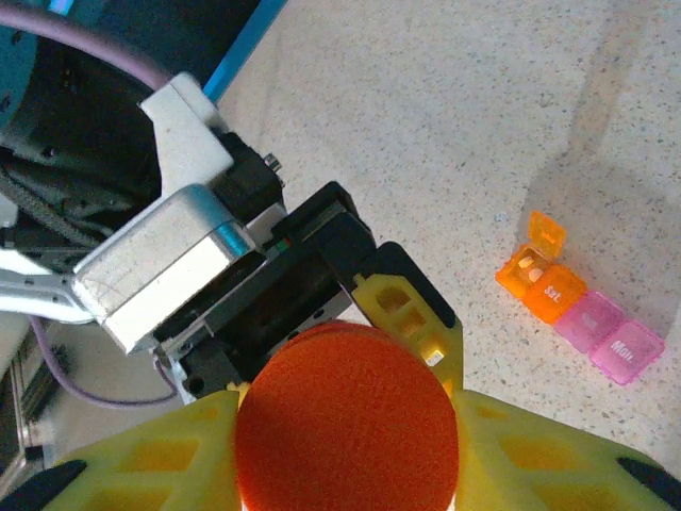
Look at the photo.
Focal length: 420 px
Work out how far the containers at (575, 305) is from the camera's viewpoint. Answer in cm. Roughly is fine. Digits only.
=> 29
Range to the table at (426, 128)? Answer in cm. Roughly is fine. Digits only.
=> 42
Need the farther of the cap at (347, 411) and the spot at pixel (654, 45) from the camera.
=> spot at pixel (654, 45)
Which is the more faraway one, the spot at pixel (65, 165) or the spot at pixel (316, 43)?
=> spot at pixel (316, 43)
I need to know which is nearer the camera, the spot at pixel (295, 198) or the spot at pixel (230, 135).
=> spot at pixel (230, 135)
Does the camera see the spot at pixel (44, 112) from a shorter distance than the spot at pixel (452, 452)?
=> No
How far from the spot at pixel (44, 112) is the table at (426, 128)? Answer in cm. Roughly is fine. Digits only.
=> 35
